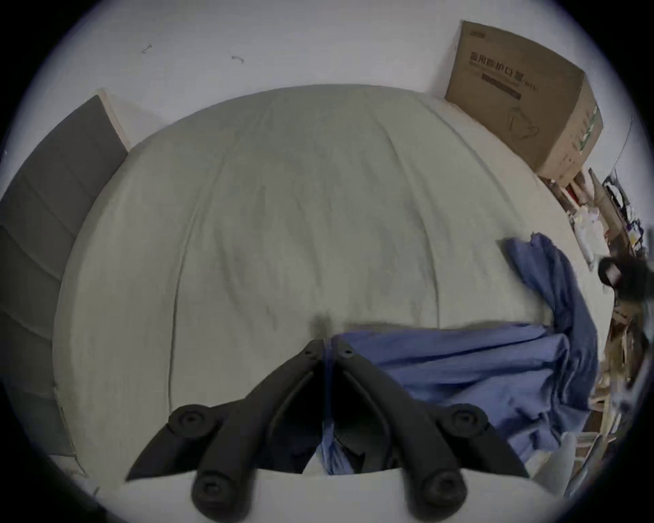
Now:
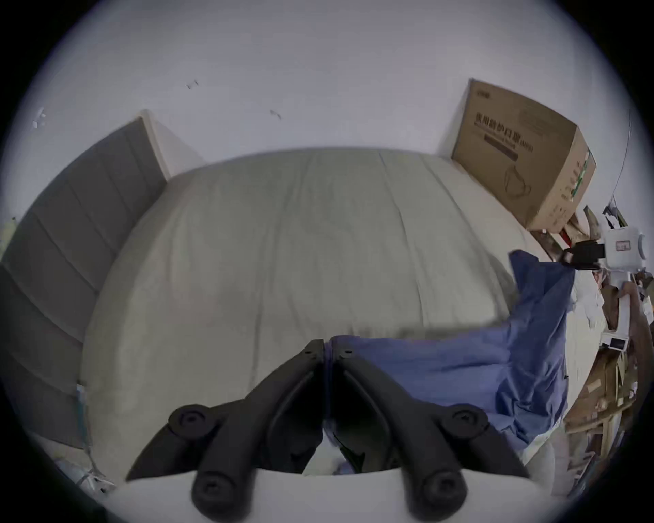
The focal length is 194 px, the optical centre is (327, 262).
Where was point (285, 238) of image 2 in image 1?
[231, 170]
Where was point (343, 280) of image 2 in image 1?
[304, 209]
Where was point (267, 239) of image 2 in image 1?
[208, 176]
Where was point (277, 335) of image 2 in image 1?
[203, 300]
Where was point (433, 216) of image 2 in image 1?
[432, 140]
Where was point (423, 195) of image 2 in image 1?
[417, 120]
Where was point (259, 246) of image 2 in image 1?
[198, 185]
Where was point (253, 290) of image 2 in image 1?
[182, 239]
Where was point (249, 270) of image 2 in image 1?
[182, 216]
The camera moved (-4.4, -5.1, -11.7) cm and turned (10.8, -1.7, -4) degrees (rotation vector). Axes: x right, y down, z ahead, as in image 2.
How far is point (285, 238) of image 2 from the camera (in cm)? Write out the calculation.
Match in image 1: (231, 170)
Lens distortion: too large to triangulate
Depth by eye: about 39.6 cm
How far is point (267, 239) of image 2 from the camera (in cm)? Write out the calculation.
Match in image 1: (208, 176)
Lens distortion: too large to triangulate
Depth by eye: about 39.5 cm
